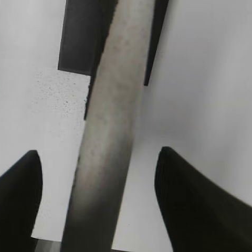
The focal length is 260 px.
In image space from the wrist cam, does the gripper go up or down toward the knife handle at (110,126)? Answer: Up.
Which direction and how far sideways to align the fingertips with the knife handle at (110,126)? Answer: Right: 0.3cm.
